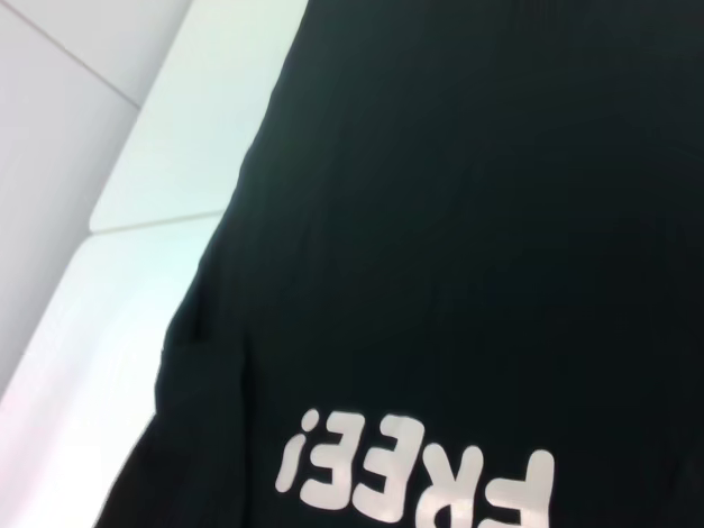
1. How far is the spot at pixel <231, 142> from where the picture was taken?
63 centimetres
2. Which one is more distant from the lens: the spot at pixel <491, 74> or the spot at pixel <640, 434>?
the spot at pixel <491, 74>
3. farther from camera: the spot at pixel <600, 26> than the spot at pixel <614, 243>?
yes
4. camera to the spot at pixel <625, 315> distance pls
31 centimetres
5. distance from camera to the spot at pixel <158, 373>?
51 centimetres
